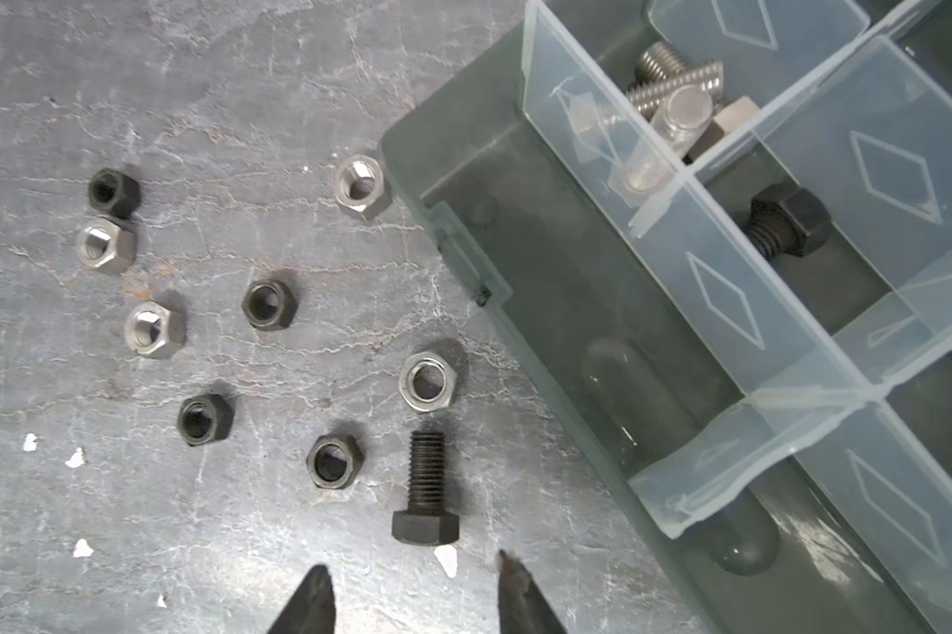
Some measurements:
If the black nut seen at column 113, row 187 were knocked straight sideways toward the farther of the photo's left and right edges, which edge would it head for, left or right?
right

With a gradient filter shading the lower part of the frame, which of the black bolt seen at column 425, row 525 or the black nut seen at column 113, row 187 receives heavier shading?
the black bolt

Suppose a haze effect is added that grows stronger toward the top of the picture; which of the black nut seen at column 113, row 187 or the black bolt seen at column 425, row 525 looks hazier?
the black nut

For a person standing where the camera is and facing the same way, which hand, right or left, is nearer to the dark grey plastic organizer box seen at column 780, row 406?
right

Which side of the image has the dark grey plastic organizer box seen at column 780, row 406 in it, left or right?
right

